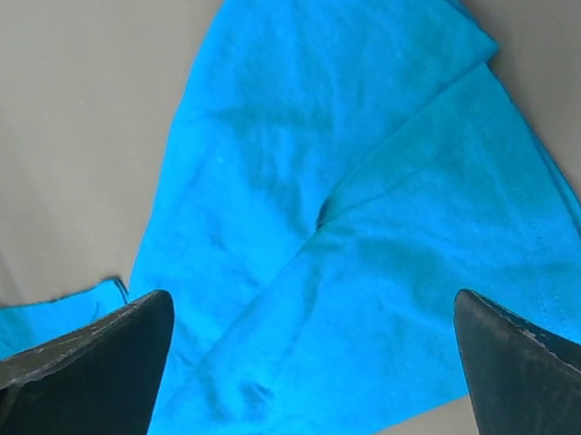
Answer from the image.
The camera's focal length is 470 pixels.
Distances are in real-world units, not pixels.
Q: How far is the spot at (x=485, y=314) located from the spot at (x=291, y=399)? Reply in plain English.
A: The straight-line distance between the spot at (x=485, y=314) and the spot at (x=291, y=399) is 181mm.
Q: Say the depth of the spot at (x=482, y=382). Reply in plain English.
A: The distance from the camera to the spot at (x=482, y=382) is 119mm.
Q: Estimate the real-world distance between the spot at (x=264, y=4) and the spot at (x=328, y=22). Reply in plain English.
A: Measured in 3D, the distance from the spot at (x=264, y=4) to the spot at (x=328, y=22) is 31mm.
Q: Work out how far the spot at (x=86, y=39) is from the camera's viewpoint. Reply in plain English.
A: From where the picture was taken, the spot at (x=86, y=39) is about 271mm away.
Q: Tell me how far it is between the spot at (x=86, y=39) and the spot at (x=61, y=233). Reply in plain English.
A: A string stretched from the spot at (x=86, y=39) to the spot at (x=61, y=233) would measure 140mm.
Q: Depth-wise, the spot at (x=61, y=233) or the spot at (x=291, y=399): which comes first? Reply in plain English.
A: Of the spot at (x=61, y=233) and the spot at (x=291, y=399), nearest the camera position is the spot at (x=291, y=399).
